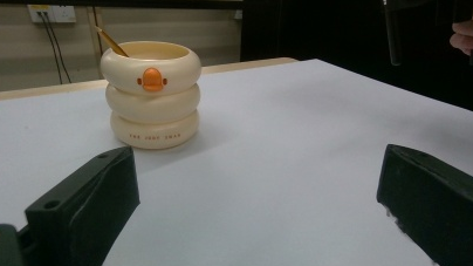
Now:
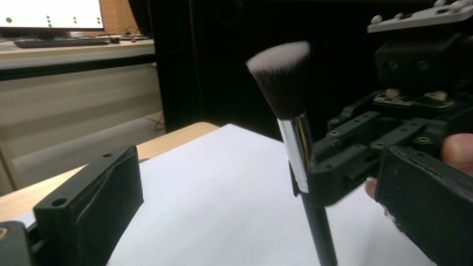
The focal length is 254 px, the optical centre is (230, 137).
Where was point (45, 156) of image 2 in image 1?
hidden
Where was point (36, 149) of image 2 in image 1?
hidden
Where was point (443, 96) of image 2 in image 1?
out of view
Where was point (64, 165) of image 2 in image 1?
hidden
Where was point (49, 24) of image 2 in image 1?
out of view
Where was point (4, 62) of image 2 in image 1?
out of view
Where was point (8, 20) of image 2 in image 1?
out of view
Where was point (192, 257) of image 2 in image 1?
[291, 123]
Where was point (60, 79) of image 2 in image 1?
[156, 19]
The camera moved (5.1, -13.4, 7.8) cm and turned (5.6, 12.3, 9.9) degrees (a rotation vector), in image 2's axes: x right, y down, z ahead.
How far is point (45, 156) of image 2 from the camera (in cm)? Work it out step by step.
Match in image 1: hidden, so can't triangulate
Depth: about 147.0 cm
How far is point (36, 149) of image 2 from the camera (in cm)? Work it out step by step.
Match in image 1: hidden, so can't triangulate
Depth: about 132.4 cm
